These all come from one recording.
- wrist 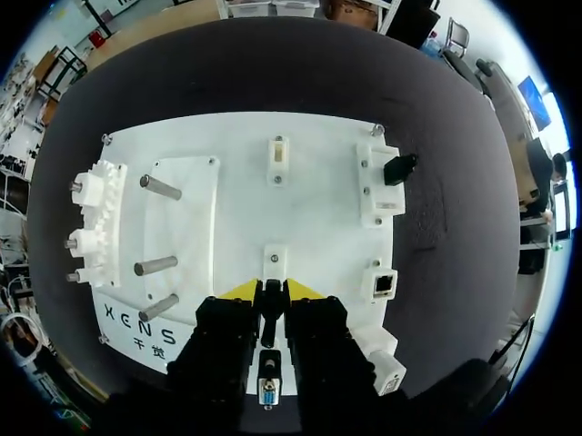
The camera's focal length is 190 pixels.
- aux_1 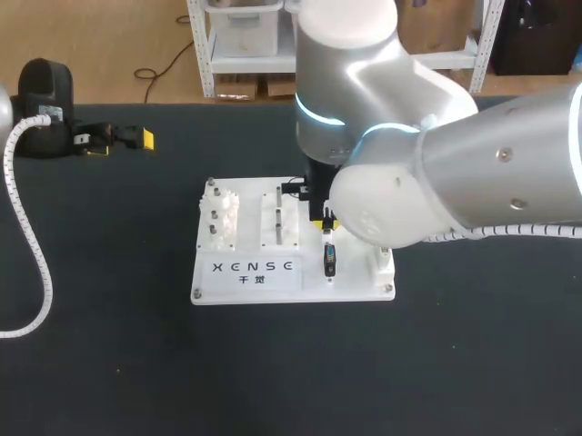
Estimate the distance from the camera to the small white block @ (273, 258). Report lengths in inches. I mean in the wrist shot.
Roughly 5.2 inches from the viewpoint.
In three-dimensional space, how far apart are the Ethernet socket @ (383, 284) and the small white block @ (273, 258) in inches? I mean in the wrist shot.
3.1 inches
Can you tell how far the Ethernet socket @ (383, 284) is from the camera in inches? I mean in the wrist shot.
Close to 4.5 inches.
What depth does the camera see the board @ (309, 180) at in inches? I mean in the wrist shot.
Depth: 5.4 inches.
